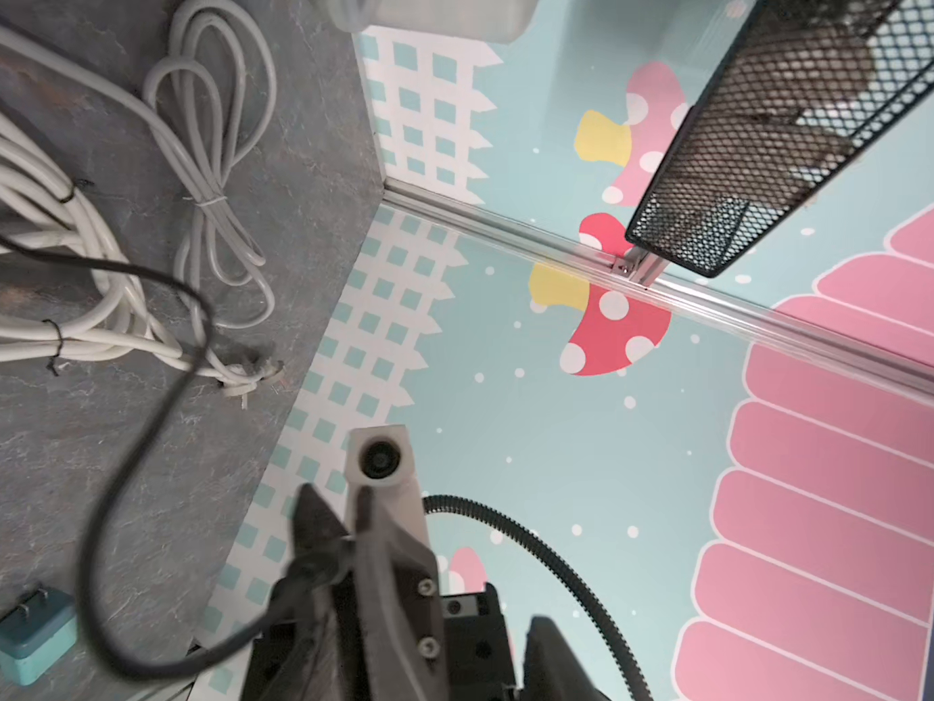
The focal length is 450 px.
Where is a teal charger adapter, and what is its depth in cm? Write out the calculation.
Pixel: (36, 632)
Edge pixels: (14, 609), (58, 659)
Size in pixels = √((58 - 14)² + (659 - 609)²) = 67 px
Real size ≈ 4.7 cm
Distance = focal length × real size / size in pixels = 450 × 4.7 / 67 = 31.6 cm
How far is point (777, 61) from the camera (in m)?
0.237
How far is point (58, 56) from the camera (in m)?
0.223
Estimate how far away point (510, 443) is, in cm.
69.9
